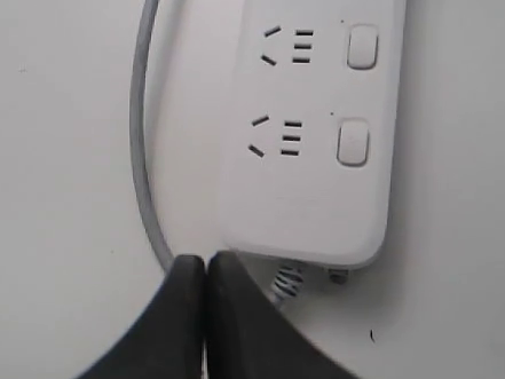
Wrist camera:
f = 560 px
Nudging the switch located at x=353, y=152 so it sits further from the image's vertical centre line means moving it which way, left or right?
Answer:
right
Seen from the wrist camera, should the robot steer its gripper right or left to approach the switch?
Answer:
right
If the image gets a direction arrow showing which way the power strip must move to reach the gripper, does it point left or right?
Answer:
left
